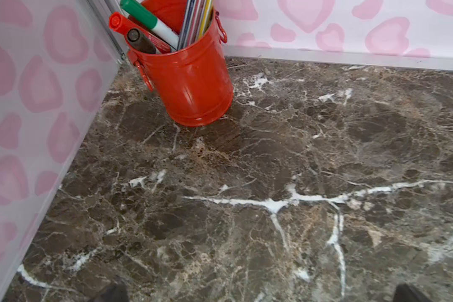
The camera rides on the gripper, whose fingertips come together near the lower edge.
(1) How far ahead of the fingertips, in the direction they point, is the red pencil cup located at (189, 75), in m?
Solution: Roughly 0.226 metres.
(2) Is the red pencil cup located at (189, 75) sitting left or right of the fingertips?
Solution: Left.
